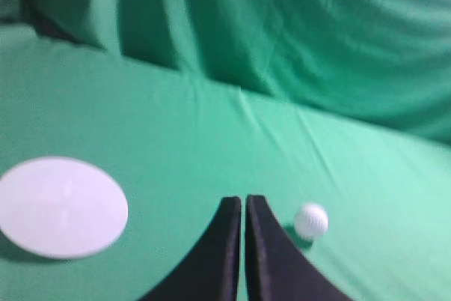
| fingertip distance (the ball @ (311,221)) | 32.6 centimetres |
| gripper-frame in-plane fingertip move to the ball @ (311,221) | 7.9 centimetres to the right, then 18.2 centimetres down |
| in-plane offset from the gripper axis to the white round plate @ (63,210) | 16.8 centimetres to the left, then 12.4 centimetres down |
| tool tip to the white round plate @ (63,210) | 28.5 centimetres |
